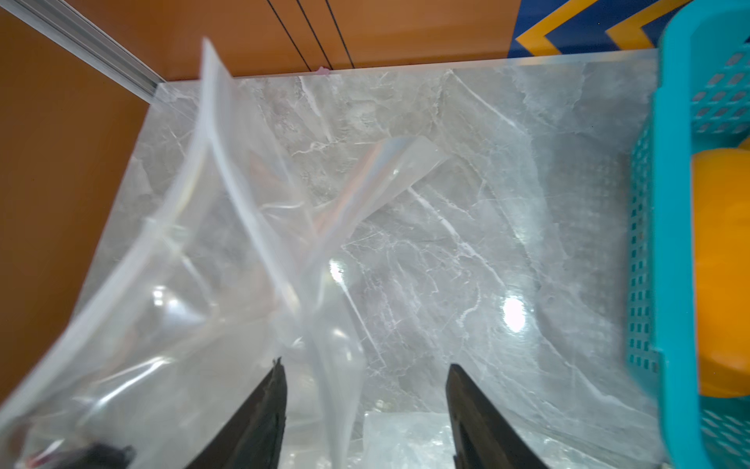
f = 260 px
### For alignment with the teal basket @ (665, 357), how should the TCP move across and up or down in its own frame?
143 mm right, then 20 mm down

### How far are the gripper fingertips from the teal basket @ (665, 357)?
147 mm

